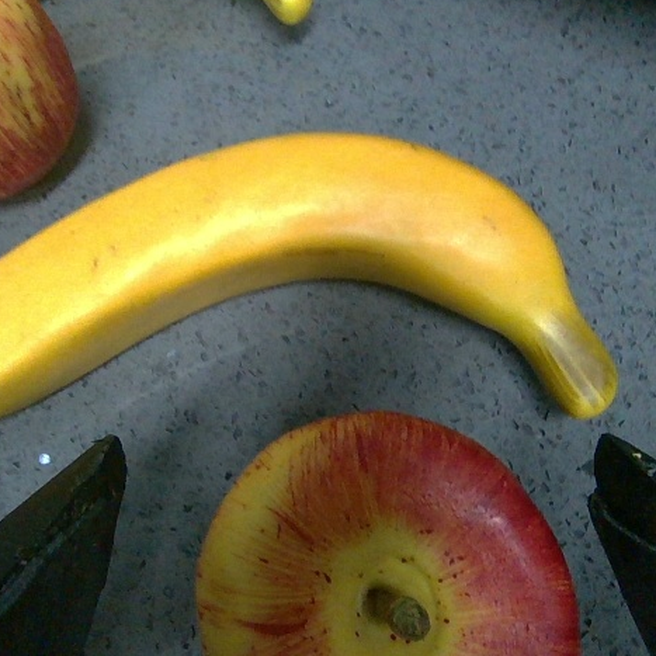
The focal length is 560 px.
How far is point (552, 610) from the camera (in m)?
0.079
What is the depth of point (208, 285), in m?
0.151
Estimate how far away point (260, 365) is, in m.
0.163
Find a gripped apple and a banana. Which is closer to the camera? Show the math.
Gripped apple: pixel (375, 533), depth: about 8.3 cm
Banana: pixel (247, 217), depth: about 14.2 cm
Compare the depths: 8.3 < 14.2
Closer to the camera: gripped apple
